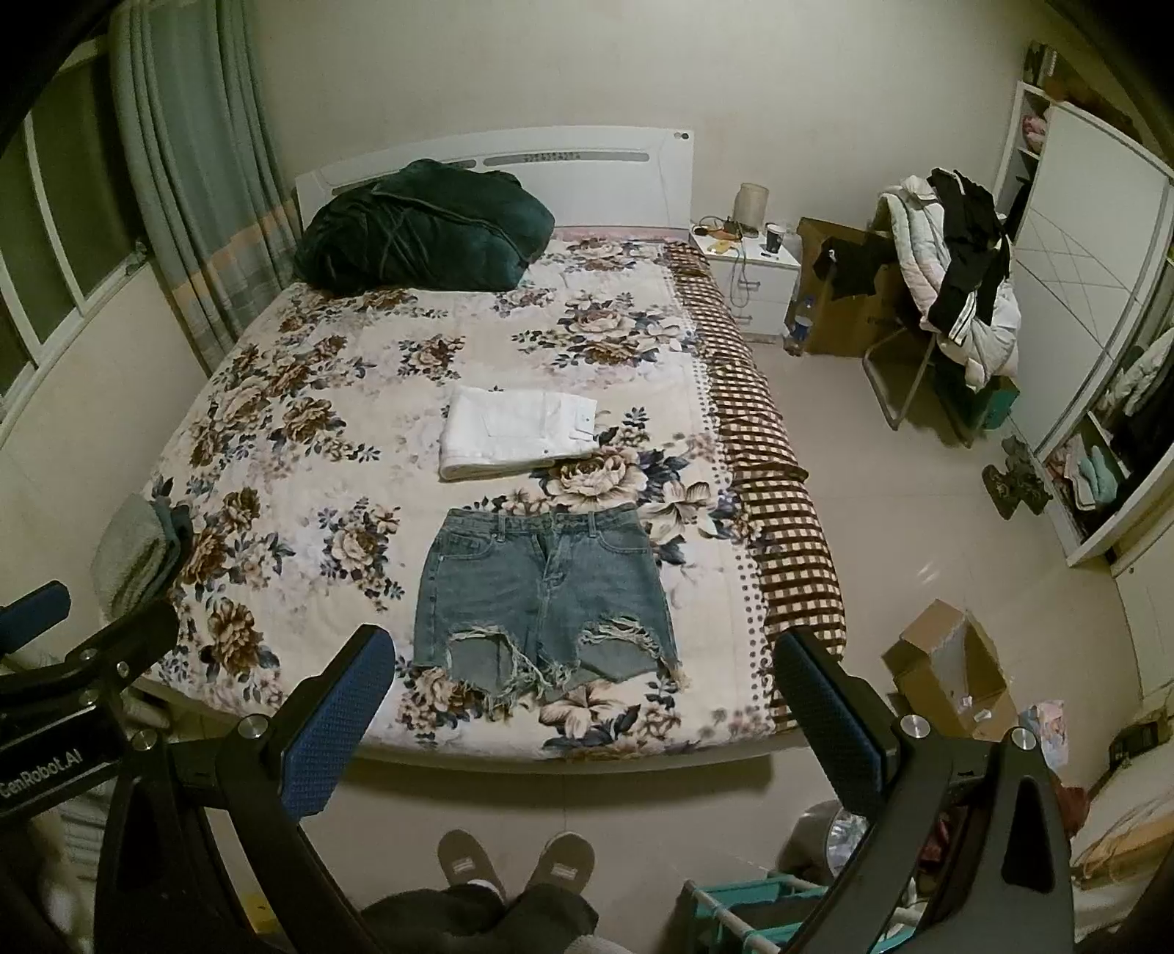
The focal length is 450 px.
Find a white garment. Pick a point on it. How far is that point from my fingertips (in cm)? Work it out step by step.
Where the fingertips would meet: pixel (587, 620), depth ≈ 12.9 cm
White garment: pixel (495, 432), depth ≈ 99.3 cm
Ahead = object depth − fingertip depth = 99.3 − 12.9 = 86.4 cm
Right of the fingertips ≈ -19.9 cm
Down from the fingertips ≈ -18.0 cm
Distance = √(ahead² + right² + down²) = √(86.4² + (-19.9)² + (-18.0)²) = 90.5 cm
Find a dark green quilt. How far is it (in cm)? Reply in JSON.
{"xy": [438, 227], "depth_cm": 137.6}
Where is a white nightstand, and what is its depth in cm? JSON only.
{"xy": [756, 293], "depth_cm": 189.3}
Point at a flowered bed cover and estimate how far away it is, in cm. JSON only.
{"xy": [303, 459], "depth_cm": 99.5}
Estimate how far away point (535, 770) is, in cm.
74.7
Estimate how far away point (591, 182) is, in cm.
173.0
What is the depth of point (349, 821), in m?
0.894
